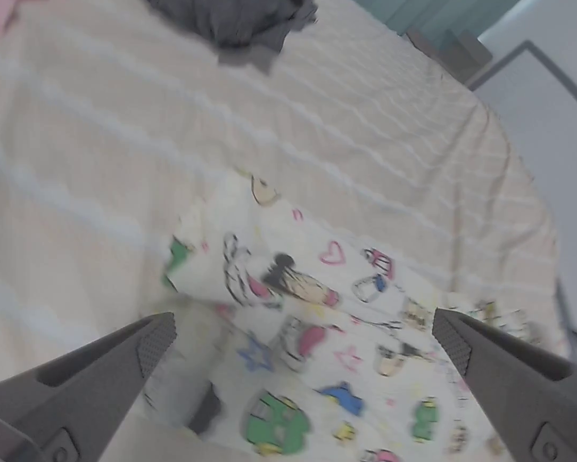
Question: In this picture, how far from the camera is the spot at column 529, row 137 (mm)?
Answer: Somewhere near 844 millimetres.

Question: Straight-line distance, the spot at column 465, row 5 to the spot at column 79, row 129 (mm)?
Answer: Straight line: 1832 millimetres.

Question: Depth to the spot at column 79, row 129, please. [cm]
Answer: The camera is 18.2 centimetres from the spot at column 79, row 129.

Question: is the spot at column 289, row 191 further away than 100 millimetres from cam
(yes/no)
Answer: yes

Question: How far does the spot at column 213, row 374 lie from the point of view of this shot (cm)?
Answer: The depth is 16.7 centimetres.

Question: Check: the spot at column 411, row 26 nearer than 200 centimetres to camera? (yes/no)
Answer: yes

